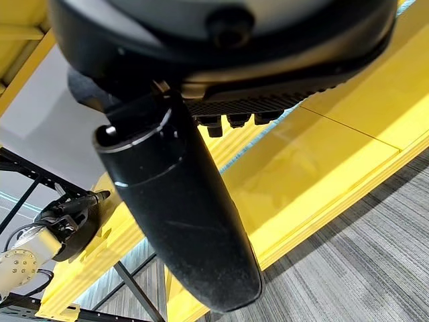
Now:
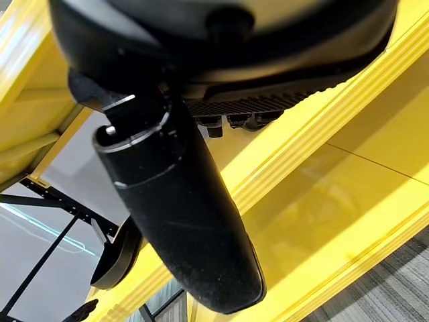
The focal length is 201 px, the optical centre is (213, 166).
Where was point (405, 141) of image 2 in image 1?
[373, 104]
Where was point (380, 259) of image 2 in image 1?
[338, 212]
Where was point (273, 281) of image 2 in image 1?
hidden
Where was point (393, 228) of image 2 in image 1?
[354, 184]
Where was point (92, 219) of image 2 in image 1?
[56, 184]
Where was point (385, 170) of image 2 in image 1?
[351, 131]
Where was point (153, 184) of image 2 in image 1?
on the gripper
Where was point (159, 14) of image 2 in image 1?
on the gripper
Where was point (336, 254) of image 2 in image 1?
[301, 209]
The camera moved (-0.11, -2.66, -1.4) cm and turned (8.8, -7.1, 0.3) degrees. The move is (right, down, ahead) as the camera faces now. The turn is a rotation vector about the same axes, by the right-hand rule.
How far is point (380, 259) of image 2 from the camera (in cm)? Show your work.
Same point in image 1: (338, 212)
Lens distortion: small
With the camera's turn undone = (338, 212) rotated by (-8.8, 7.1, -0.3) degrees = (384, 251)
Parallax in y = 251 - 259 = -8 px, too small to triangulate
Depth: about 47.3 cm
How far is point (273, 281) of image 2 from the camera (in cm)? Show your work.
Same point in image 1: hidden, so can't triangulate
Depth: about 59.0 cm
